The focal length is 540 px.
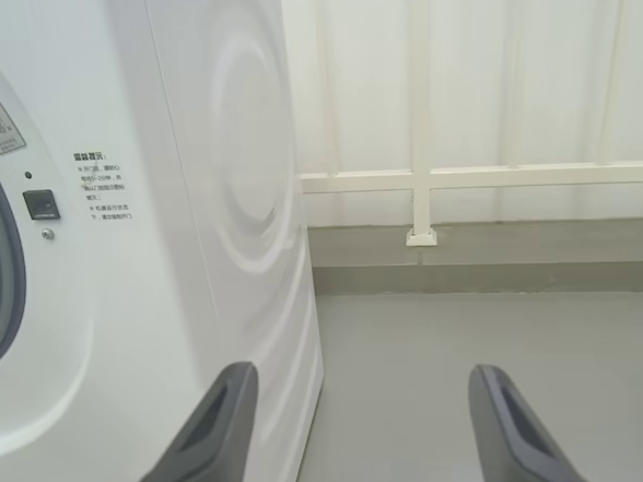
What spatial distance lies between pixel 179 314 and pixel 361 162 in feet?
3.242

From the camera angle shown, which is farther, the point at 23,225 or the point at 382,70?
the point at 382,70

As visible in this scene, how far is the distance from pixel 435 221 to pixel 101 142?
45.62 inches

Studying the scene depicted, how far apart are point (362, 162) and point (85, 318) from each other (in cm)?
98.9

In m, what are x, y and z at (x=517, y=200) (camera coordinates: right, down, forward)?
(0.506, -0.104, 1.404)

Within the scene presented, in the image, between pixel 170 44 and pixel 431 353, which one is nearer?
pixel 170 44

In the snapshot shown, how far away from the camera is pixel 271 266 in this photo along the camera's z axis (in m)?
0.633

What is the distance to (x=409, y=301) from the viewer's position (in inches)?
47.42

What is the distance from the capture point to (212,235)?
1.517 ft

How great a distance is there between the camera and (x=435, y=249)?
128.1 centimetres

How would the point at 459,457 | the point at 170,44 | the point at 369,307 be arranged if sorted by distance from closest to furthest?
the point at 170,44
the point at 459,457
the point at 369,307

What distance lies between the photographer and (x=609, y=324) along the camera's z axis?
1.023 metres

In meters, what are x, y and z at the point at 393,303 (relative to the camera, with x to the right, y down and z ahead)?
(0.160, 0.140, 1.202)

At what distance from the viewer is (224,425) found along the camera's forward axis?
86mm

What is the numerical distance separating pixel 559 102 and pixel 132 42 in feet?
3.583

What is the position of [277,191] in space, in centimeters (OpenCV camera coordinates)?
(-5.4, -5.7, 66.9)

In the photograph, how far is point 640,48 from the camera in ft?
3.791

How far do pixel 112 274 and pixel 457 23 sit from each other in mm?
1054

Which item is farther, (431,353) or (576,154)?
(576,154)

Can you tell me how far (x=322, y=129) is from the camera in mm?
1328

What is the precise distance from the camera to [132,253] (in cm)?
38.9

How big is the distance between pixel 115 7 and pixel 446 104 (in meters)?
1.033

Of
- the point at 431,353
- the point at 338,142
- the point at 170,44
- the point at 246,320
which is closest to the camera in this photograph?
the point at 170,44
